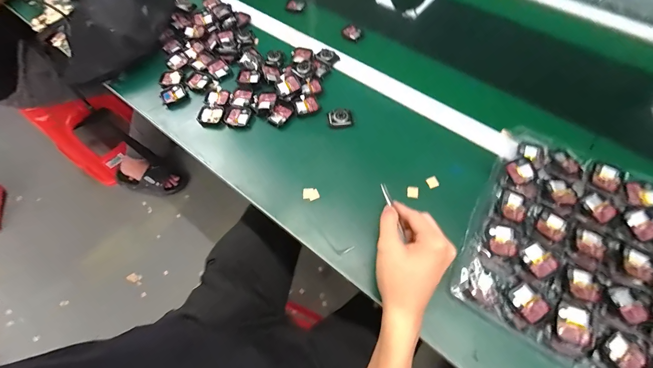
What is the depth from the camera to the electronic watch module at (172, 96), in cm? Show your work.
Edges: (161, 100), (186, 88)
Physical size across the line of sight ≈ 5.1 cm
Size in the image = sqrt((186 - 161)^2 + (100 - 88)^2) = 28 px
Focal length ≈ 280 px
Depth = focal length * physical size / size in the image = 280 * 5.1 / 28 = 51.0 cm
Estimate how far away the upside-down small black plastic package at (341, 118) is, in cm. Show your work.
Edges: (327, 118), (352, 118)
Physical size across the line of sight ≈ 4.4 cm
Size in the image = 352 - 327 = 25 px
Depth = focal length * physical size / size in the image = 280 * 4.4 / 25 = 49.3 cm
